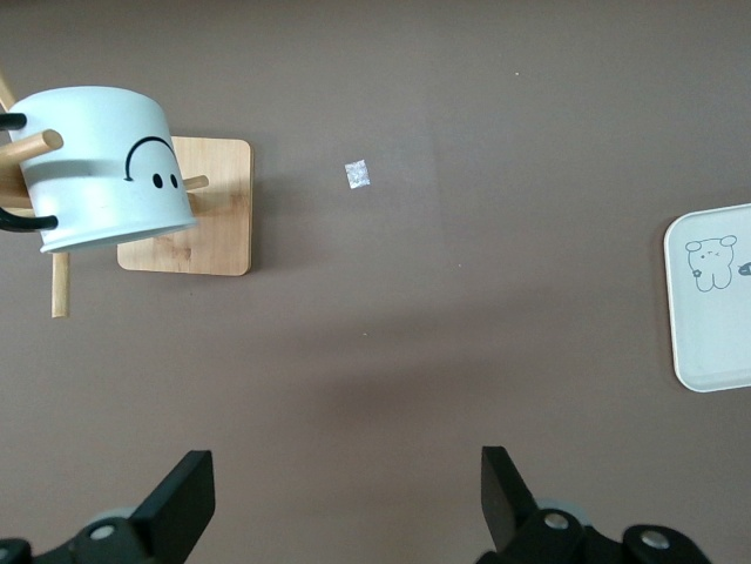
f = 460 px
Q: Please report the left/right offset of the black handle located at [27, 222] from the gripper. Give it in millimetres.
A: left: 187 millimetres
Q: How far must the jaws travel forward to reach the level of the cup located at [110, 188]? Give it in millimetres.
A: 112 millimetres
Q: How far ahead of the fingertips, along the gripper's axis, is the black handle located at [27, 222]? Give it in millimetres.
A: 96 millimetres
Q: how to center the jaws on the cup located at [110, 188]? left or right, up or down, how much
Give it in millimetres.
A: left: 149 millimetres / up: 111 millimetres
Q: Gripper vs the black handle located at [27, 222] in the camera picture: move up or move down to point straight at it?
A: up
